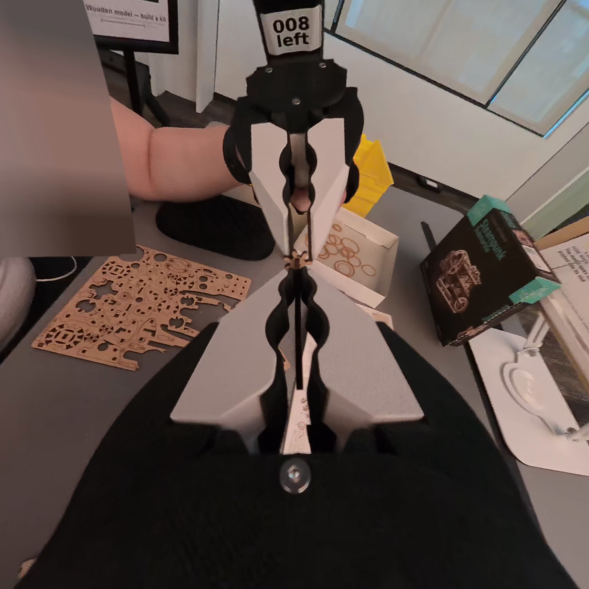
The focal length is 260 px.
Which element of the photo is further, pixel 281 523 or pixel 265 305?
pixel 265 305

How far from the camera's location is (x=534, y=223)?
2.813m

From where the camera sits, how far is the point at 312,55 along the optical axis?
0.194m

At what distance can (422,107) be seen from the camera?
7.801 ft

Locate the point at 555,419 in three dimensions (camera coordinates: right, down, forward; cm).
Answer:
(40.8, 19.5, 39.7)

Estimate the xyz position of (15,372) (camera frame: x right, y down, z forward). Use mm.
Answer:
(-258, 72, 247)

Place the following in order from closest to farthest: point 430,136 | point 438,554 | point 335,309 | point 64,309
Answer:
point 438,554
point 335,309
point 64,309
point 430,136

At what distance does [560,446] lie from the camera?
1.229ft

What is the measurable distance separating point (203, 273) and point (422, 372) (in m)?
0.343

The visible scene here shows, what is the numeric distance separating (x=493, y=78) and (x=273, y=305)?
10.973ft

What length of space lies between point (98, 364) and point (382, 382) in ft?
0.993

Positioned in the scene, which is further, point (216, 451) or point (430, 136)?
point (430, 136)

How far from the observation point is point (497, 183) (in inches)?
111.66

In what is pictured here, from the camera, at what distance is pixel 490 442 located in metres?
0.058

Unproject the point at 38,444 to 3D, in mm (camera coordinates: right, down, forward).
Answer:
(-214, 125, 223)

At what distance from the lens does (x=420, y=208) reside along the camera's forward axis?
0.713 meters

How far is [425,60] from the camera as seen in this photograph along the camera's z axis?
2.186 m

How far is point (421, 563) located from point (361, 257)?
0.492 meters

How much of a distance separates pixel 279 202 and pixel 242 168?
0.577 ft

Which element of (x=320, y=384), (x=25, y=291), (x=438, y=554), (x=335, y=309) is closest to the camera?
(x=438, y=554)

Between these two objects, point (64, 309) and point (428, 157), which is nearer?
point (64, 309)

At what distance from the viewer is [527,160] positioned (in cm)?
263.7

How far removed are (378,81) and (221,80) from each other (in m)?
1.401
